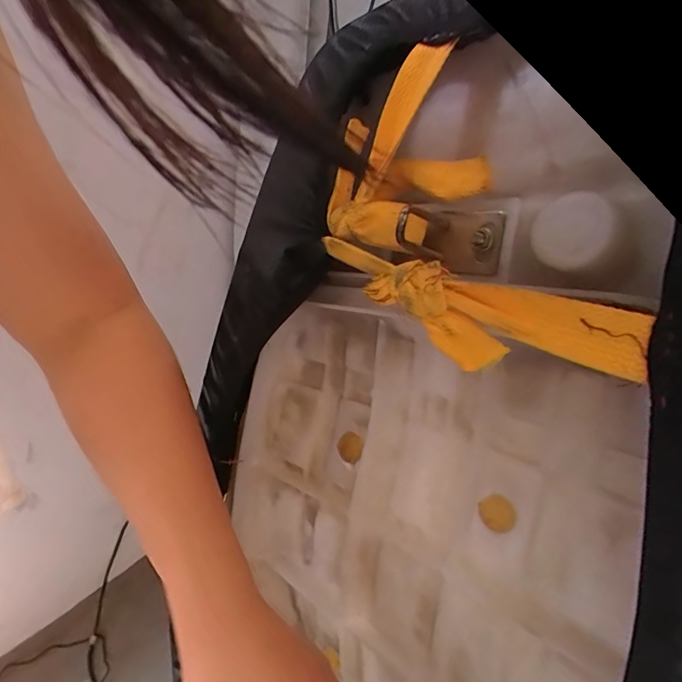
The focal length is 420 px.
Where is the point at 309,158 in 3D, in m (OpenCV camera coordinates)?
(-0.020, -0.114, 0.265)

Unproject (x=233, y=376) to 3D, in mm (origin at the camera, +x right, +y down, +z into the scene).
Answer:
(-77, 25, 302)

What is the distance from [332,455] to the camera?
0.988 feet

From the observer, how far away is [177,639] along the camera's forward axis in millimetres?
209

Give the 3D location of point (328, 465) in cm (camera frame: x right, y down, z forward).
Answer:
(-0.9, 8.9, 30.3)

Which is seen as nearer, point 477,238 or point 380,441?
point 477,238

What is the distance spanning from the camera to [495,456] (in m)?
0.228

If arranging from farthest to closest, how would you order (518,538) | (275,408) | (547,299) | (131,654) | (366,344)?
(131,654), (275,408), (366,344), (518,538), (547,299)

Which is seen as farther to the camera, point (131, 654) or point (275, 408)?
point (131, 654)

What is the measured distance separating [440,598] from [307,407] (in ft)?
0.488

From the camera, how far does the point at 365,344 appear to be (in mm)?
277

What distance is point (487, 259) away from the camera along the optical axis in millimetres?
215

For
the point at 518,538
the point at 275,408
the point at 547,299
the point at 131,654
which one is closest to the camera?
the point at 547,299

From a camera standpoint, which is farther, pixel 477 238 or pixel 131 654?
pixel 131 654

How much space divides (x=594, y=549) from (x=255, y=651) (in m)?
0.168

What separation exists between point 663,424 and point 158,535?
0.799ft

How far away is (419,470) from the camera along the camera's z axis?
0.844 feet

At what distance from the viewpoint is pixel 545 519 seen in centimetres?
20.8

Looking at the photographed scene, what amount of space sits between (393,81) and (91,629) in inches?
45.62

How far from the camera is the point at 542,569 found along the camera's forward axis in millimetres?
204

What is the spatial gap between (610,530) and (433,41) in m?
0.239

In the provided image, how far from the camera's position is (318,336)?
12.30 inches

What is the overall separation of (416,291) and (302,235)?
92 mm
